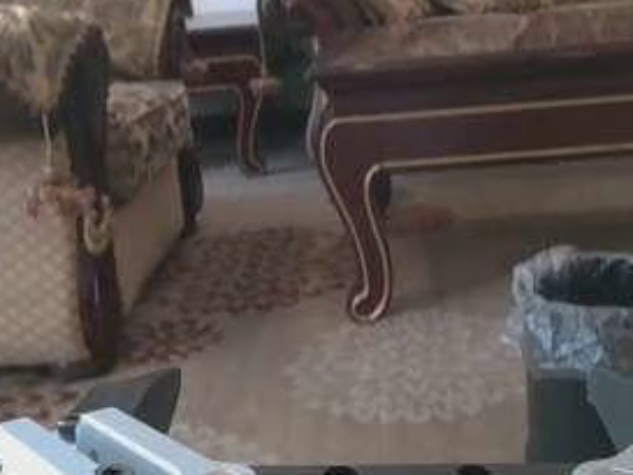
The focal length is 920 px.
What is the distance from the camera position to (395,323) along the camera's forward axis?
1.776 m

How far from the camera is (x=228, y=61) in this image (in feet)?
9.469

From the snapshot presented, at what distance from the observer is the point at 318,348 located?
1.693m

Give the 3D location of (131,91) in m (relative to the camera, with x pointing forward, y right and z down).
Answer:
(1.984, -0.403, -0.319)

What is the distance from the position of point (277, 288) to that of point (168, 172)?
1.359 feet

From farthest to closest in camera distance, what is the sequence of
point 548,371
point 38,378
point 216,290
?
point 216,290 > point 38,378 > point 548,371

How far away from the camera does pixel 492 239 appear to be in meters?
2.187

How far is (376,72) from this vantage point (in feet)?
5.317

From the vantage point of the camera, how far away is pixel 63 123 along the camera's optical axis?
1.535m

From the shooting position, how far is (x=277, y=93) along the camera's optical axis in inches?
117.17

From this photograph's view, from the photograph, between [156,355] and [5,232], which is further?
[156,355]

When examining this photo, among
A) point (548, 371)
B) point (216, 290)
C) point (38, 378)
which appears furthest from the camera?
point (216, 290)

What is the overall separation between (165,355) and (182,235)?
2.360 feet

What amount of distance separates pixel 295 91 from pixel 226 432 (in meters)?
1.804

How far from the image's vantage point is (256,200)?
2.746 meters

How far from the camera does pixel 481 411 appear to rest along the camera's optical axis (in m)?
1.420

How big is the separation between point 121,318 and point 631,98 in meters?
1.032

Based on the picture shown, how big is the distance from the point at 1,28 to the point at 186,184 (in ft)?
3.350

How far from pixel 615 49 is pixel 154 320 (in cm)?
104.9

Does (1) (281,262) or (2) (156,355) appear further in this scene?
(1) (281,262)

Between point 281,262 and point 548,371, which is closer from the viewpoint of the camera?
point 548,371

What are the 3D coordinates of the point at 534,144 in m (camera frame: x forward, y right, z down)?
(1.595, 0.384, -0.164)

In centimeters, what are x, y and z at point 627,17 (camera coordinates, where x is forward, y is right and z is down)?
(199.8, 69.6, -49.3)
